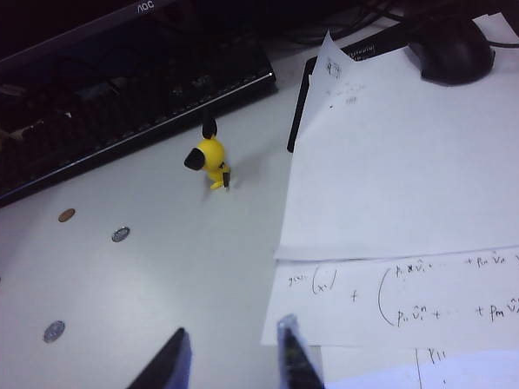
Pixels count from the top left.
Question: hey, quick one: which side does the coin at 67,216 need to scoot toward to be centred horizontally in the picture?
Answer: right

Question: State whether the doll at 212,158 lies to the right or left of the coin at 67,216 as seen in the image.
Answer: right

